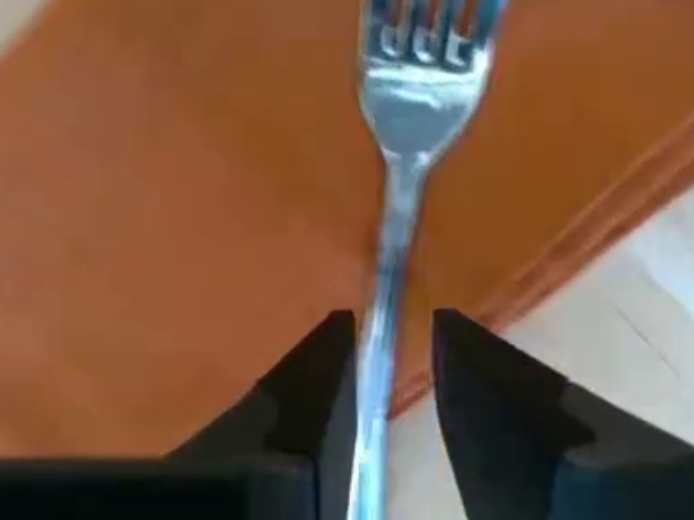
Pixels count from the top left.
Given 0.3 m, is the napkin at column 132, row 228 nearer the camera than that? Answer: yes
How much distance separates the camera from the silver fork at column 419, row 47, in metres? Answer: The camera is 0.123 m from the silver fork at column 419, row 47.
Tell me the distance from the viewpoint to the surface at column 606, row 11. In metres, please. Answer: I'd say 0.123 m.
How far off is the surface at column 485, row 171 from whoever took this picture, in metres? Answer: 0.128 m from the camera.
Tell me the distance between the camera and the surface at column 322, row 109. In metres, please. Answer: It's 0.129 m away.
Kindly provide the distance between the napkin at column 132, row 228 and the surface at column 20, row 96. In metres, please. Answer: Close to 0.041 m.
